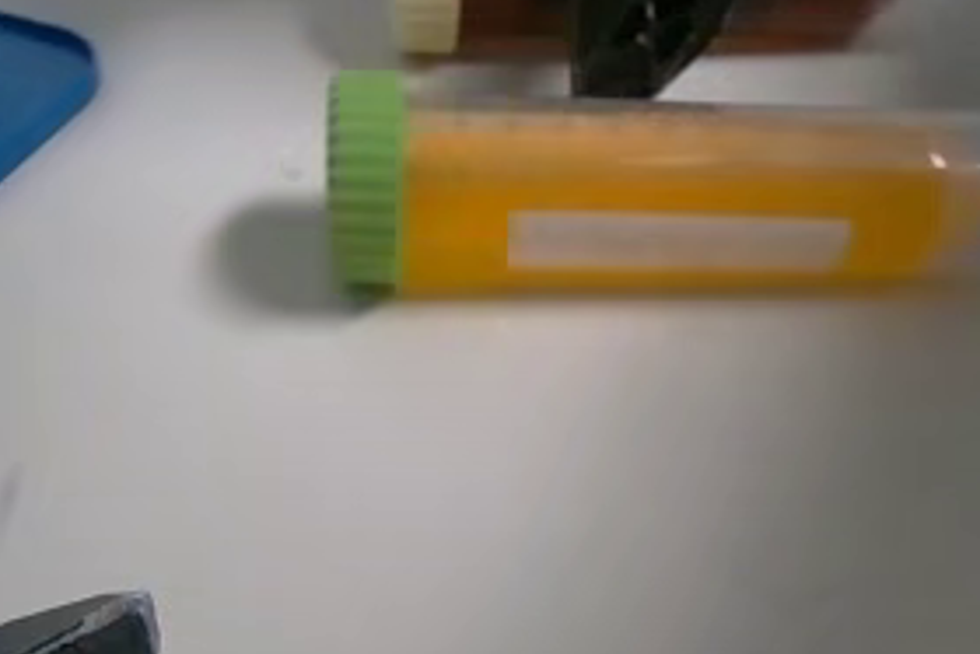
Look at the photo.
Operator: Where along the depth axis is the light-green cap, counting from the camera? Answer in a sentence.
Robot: The camera sees the light-green cap at a depth of 22.0 cm.
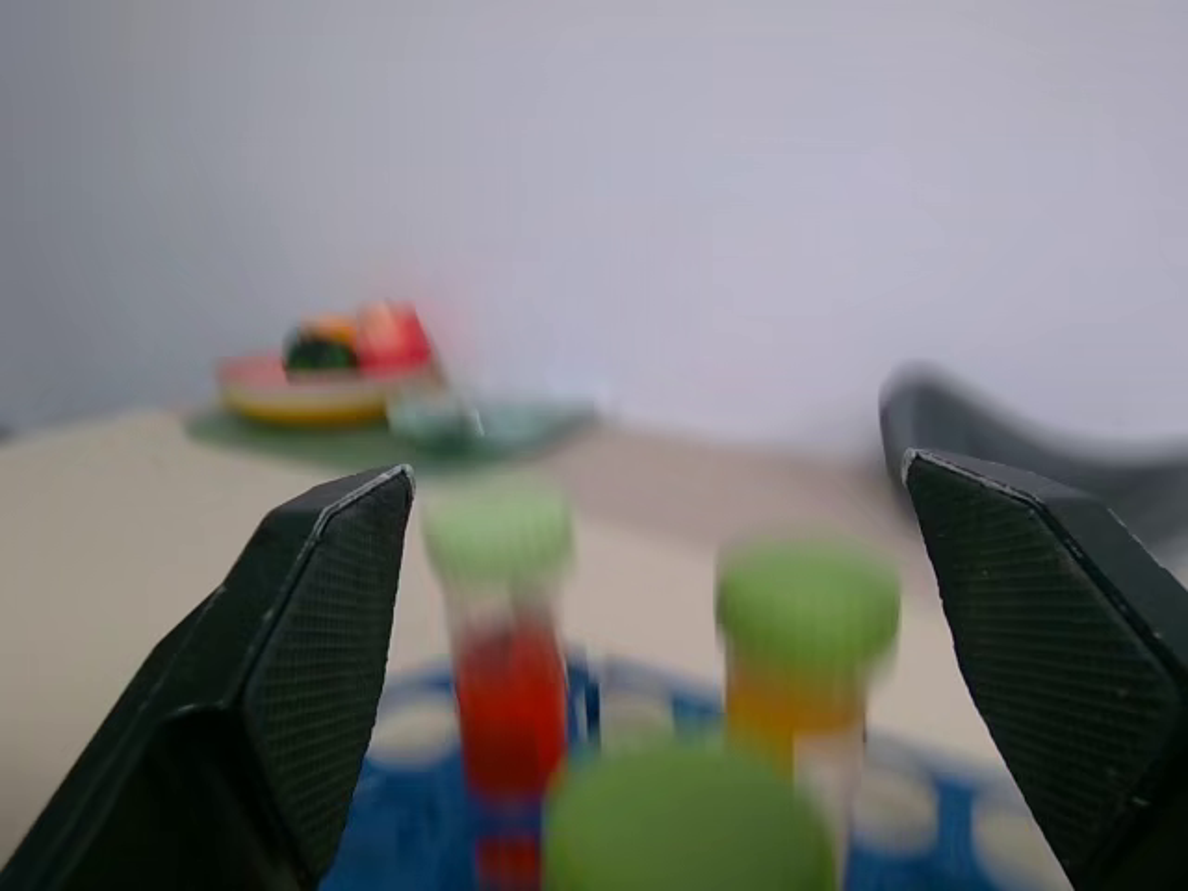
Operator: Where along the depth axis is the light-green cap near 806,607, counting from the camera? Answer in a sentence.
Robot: The camera sees the light-green cap near 806,607 at a depth of 12.5 cm.
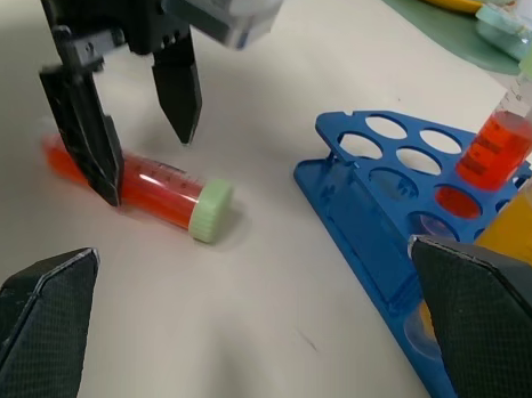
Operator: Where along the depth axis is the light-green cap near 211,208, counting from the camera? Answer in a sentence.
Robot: The camera sees the light-green cap near 211,208 at a depth of 22.6 cm.
